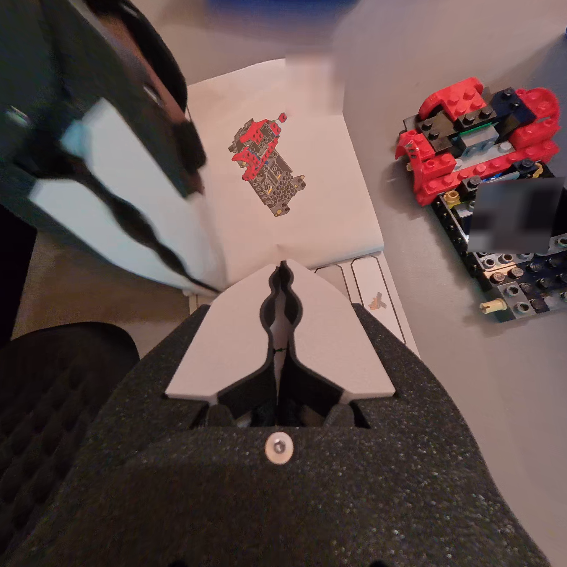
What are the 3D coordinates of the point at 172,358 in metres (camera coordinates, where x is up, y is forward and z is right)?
(-0.023, 0.073, -0.034)

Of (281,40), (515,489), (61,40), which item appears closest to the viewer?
(61,40)

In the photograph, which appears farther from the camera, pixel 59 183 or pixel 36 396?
pixel 36 396

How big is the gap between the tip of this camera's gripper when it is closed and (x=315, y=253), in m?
0.023

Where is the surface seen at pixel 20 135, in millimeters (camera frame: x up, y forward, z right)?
(56, 91, -101)

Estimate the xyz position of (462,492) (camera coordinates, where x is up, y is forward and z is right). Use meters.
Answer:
(-0.039, 0.044, 0.033)

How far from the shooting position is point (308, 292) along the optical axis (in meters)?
0.102

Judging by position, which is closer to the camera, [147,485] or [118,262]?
[147,485]

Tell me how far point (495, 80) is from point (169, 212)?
0.219 meters

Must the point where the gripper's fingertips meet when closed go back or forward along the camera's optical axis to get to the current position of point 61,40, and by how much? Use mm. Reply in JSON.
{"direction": "back", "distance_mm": 65}

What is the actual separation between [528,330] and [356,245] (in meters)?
0.091

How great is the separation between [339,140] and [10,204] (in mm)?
188

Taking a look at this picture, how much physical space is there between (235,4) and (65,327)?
1.134 ft

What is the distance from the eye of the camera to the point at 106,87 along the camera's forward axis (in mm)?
85

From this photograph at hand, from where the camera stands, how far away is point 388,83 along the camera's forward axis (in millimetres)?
174

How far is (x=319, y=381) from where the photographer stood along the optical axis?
0.218 feet

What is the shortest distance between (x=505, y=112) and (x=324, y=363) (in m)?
0.160

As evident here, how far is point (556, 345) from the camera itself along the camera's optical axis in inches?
4.31

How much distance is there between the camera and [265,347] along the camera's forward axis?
0.252ft

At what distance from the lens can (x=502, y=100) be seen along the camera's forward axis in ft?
0.410

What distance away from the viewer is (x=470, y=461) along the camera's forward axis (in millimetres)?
51

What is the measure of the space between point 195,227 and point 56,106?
0.203 feet

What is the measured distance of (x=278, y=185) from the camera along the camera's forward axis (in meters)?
0.169

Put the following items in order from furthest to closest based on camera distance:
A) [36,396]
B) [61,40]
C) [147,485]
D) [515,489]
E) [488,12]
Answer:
1. [488,12]
2. [36,396]
3. [515,489]
4. [61,40]
5. [147,485]

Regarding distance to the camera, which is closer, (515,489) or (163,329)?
(515,489)

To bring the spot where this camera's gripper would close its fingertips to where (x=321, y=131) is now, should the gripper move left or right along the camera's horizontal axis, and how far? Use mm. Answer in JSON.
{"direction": "right", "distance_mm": 29}

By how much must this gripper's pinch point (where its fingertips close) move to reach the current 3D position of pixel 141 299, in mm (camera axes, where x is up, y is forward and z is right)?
(-21, 28, -101)
